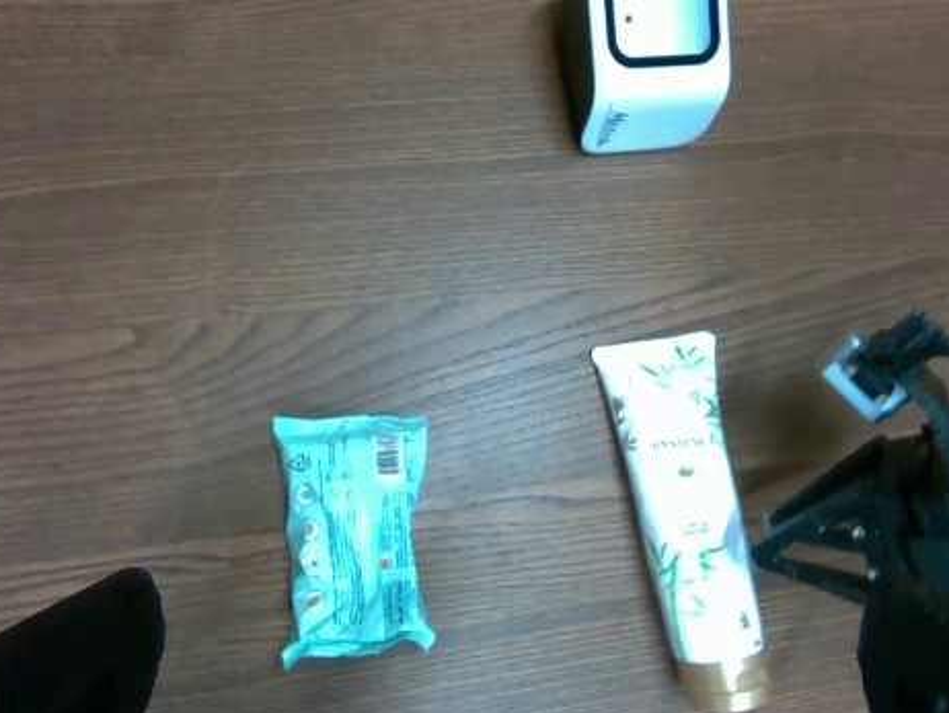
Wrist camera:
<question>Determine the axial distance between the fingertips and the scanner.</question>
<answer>36 cm</answer>
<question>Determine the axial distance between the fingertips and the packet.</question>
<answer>21 cm</answer>
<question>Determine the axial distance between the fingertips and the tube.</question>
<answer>24 cm</answer>
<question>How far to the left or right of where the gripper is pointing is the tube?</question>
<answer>11 cm to the right</answer>
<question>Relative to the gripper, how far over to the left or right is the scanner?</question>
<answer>9 cm to the right</answer>
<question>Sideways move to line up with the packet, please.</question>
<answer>8 cm to the left</answer>
